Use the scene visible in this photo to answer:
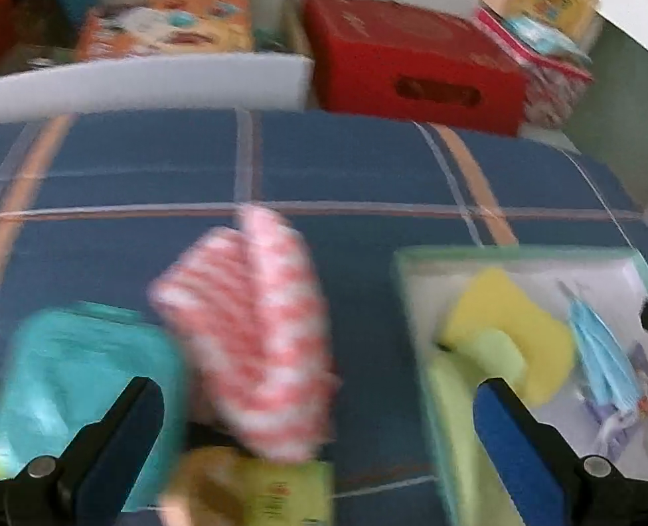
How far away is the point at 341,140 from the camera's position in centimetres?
39.6

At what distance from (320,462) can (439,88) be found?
517mm

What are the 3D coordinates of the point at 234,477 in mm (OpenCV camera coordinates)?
(-41, 99, 167)

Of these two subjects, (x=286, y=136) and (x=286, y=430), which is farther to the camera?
(x=286, y=136)

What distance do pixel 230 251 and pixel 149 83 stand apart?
0.28 metres

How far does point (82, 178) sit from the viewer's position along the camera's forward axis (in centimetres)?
30.5

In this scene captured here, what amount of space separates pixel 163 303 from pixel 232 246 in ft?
0.22

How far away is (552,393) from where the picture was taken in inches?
9.08

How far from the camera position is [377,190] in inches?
14.12

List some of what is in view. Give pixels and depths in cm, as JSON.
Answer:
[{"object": "teal pouch", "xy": [79, 379], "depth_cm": 13.6}, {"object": "yellow-green packet", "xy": [285, 505], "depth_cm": 17.8}, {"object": "red-and-white checked cloth", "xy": [265, 326], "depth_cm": 18.7}, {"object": "red box", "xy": [411, 60], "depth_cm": 49.8}, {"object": "tray", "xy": [517, 256], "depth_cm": 30.8}]

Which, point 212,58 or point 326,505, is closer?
point 326,505

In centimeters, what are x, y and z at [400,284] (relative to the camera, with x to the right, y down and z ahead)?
(5.1, 1.5, 27.2)

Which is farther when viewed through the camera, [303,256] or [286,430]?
[303,256]

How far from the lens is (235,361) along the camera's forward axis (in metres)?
0.17

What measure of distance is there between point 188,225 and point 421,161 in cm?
24.0

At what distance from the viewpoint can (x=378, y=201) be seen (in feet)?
1.15

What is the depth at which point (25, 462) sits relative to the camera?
0.370 feet

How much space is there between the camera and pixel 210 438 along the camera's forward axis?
0.21 meters
